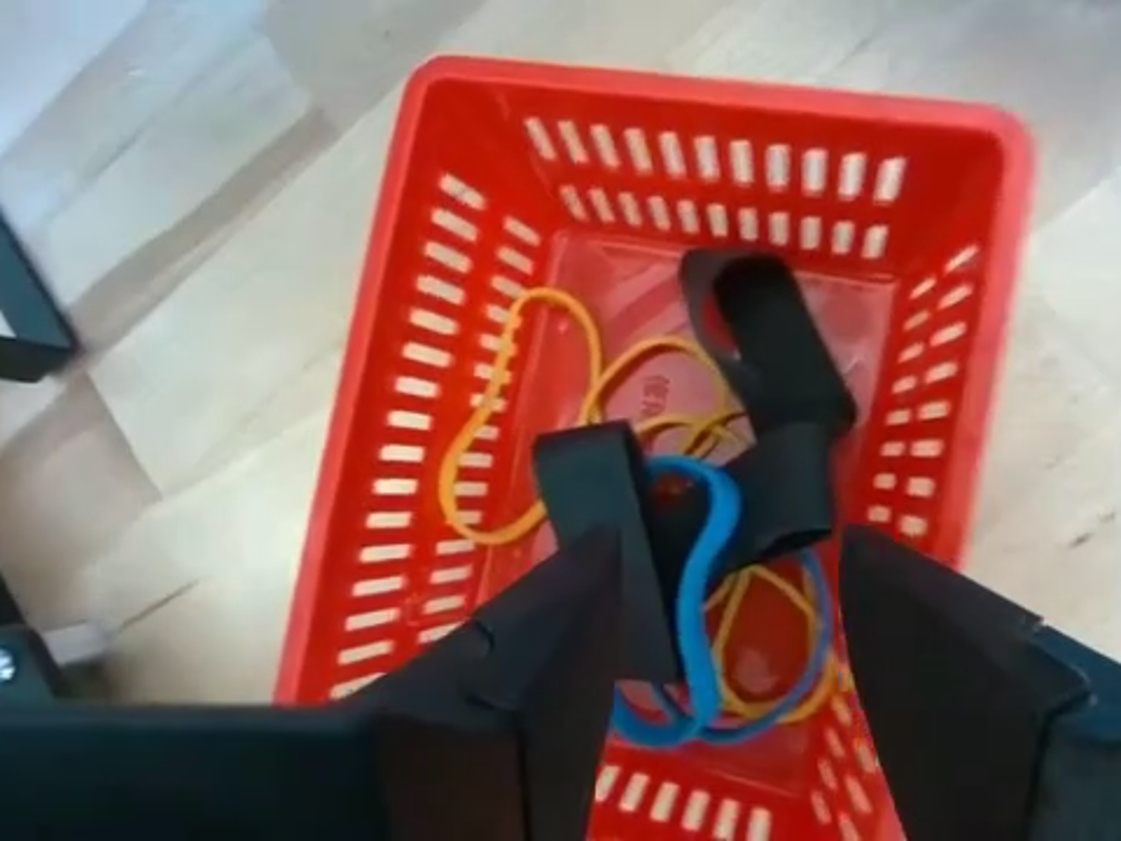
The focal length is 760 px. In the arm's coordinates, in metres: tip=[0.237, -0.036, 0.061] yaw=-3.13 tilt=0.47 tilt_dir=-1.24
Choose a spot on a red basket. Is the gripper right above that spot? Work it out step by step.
Red basket: at (932, 281)
Where the gripper would land: (741, 545)
Gap right in the image ≈ 0.039 m
Gap up in the image ≈ 0.053 m
Image right, in the arm's axes = (cos(yaw), sin(yaw)) = (cos(-3.13), sin(-3.13)) = (-1.000, -0.012)
Image up, in the arm's axes = (-sin(yaw), cos(yaw)) = (0.012, -1.000)
Move = gap right · image right + gap up · image up = 0.039 · (-1.000, -0.012) + 0.053 · (0.012, -1.000) = (-0.038, -0.053) m
New position = tip + move = (0.237, -0.036) + (-0.038, -0.053) = (0.199, -0.089) m
Distance to move = √((-0.038)² + (-0.053)²) = 0.065 m
Lined up (within 0.02 m)? 0.065 ≥ 0.02, so no
